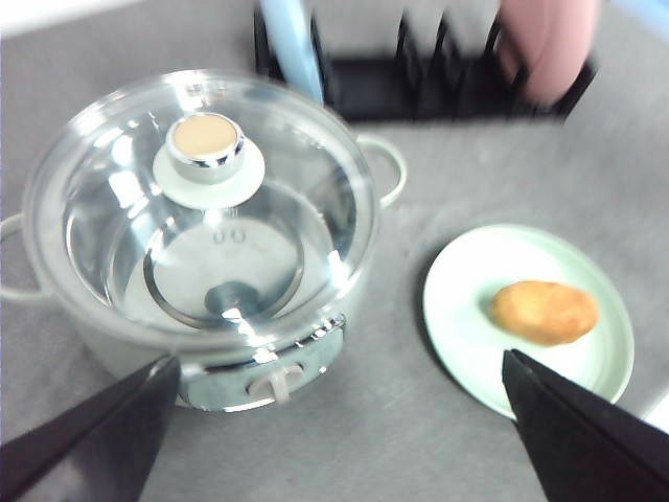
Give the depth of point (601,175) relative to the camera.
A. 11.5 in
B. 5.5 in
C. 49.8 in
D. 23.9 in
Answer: D. 23.9 in
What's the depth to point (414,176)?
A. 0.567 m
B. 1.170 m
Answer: A. 0.567 m
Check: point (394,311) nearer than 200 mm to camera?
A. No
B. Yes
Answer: A. No
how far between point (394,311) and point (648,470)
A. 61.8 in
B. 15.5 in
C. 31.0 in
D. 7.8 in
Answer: B. 15.5 in
